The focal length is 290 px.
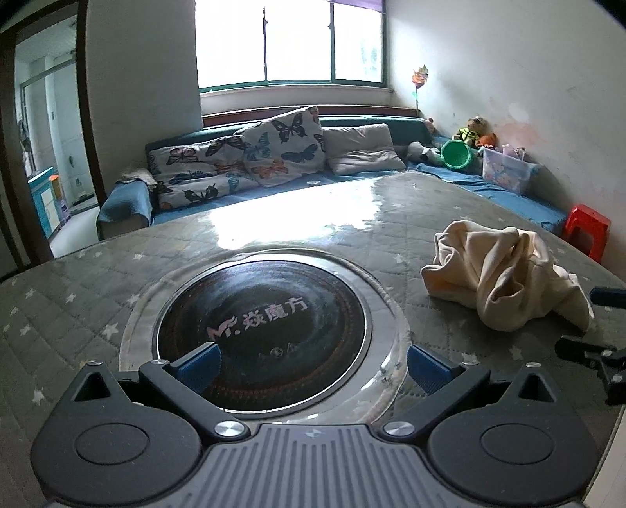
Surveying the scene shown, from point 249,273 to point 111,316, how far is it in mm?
192

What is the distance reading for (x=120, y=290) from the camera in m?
0.34

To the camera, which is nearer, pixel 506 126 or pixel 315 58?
pixel 506 126

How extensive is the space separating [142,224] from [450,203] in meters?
1.15

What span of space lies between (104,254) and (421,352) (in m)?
0.54

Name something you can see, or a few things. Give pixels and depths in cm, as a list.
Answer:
- black circular induction cooktop [266,332]: 28.7 cm
- blue sofa [125,203]: 103.9 cm
- round table [274,235]: 45.2 cm

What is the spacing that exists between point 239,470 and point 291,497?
1.3 centimetres

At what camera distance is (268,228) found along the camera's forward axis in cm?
47.4

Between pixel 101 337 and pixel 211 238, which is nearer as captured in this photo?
pixel 101 337

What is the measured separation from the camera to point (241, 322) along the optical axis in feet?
0.98

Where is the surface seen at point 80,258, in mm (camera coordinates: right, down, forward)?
(-446, -31, 418)

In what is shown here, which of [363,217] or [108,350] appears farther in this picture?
[363,217]

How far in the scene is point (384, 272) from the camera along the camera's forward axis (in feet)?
1.19

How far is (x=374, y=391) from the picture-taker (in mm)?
223

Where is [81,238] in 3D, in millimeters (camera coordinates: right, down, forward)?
(-2135, -331, 2004)

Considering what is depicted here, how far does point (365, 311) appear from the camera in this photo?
311mm

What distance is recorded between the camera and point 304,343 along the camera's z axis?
10.85 inches

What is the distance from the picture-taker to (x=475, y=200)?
0.60 metres
